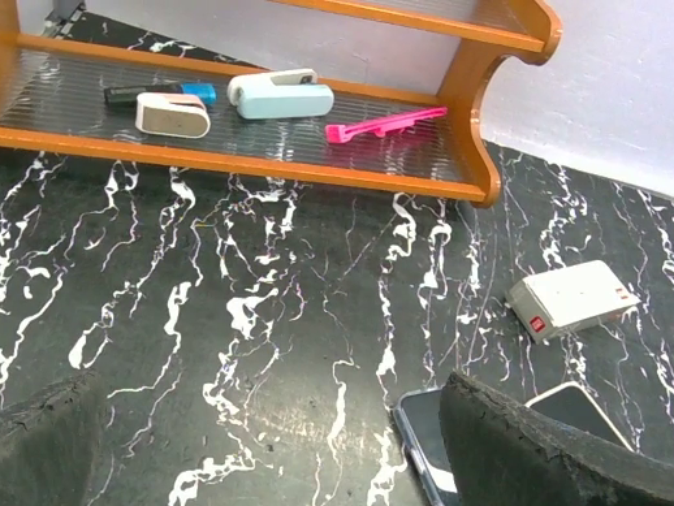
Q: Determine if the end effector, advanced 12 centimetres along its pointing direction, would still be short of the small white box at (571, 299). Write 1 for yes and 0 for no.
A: 1
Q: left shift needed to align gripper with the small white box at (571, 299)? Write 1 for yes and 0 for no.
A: 0
